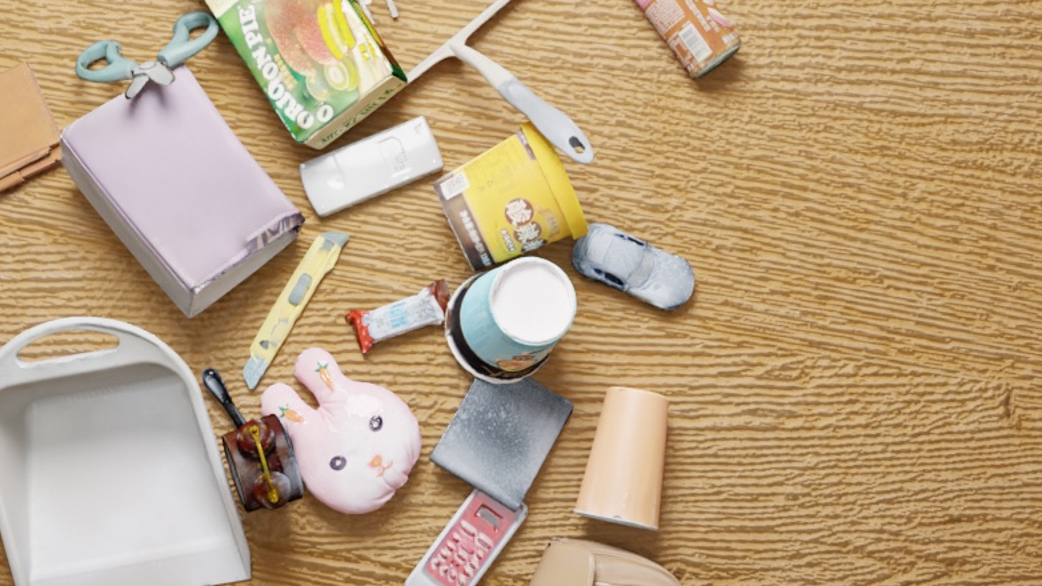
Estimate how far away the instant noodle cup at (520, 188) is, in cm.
113.7
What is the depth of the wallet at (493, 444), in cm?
115.6
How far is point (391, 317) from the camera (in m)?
1.156
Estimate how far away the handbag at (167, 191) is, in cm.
114.5
